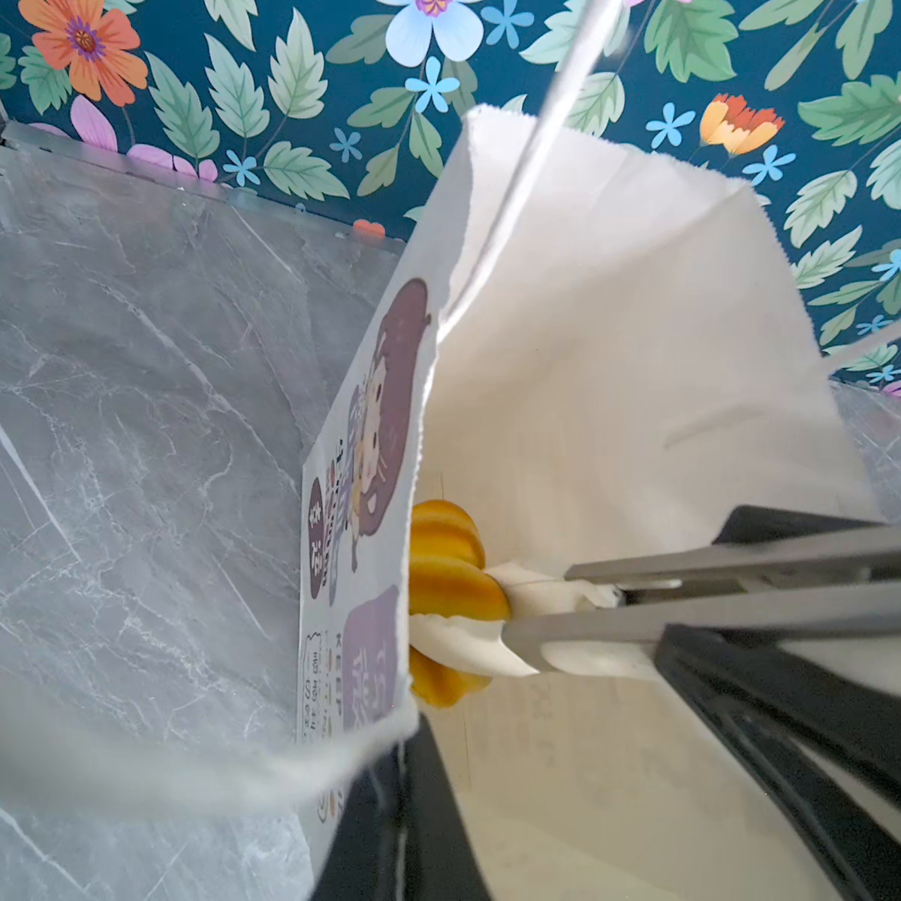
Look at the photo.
the bag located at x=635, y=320 alignment move from the gripper's centerline:
9.2 centimetres to the right, 4.4 centimetres up
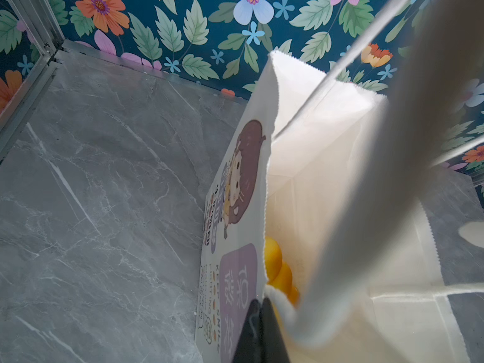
the bag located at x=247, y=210 alignment move from the gripper's centerline:
0.6 centimetres to the left, 2.9 centimetres up
